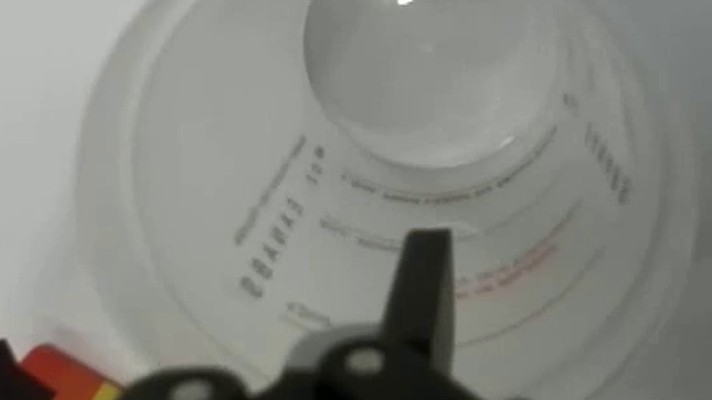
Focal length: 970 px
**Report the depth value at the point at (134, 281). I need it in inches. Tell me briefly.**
Looking through the camera, the point at (134, 281) is about 6.8 inches away.

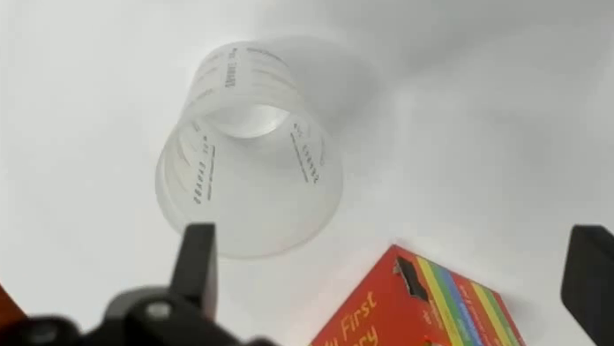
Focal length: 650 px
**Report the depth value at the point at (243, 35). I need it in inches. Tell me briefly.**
Looking through the camera, the point at (243, 35) is about 15.8 inches away.

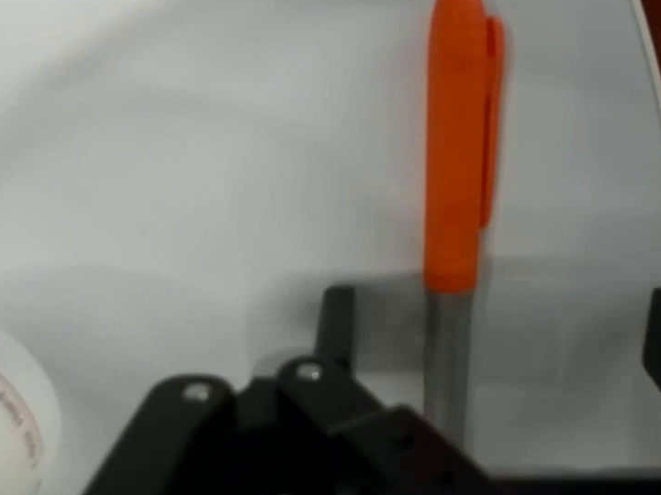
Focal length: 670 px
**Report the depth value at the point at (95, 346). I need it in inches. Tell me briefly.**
Looking through the camera, the point at (95, 346) is about 6.9 inches away.

